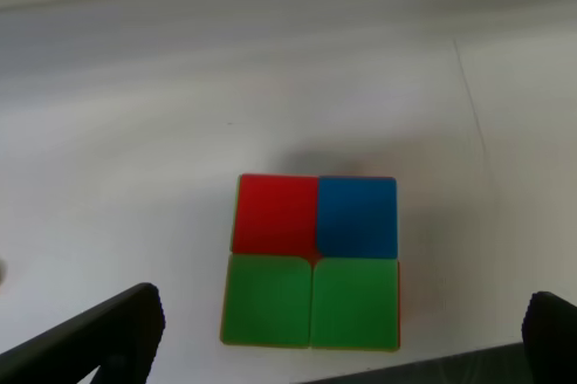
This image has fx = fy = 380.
### How much approach distance remains between the fingertips and the cube at pixel (x=292, y=288)?
1.4 centimeters

### Is the cube at pixel (x=292, y=288) within 0.8 centimeters of the gripper's line of approach?
(A) No
(B) Yes
A

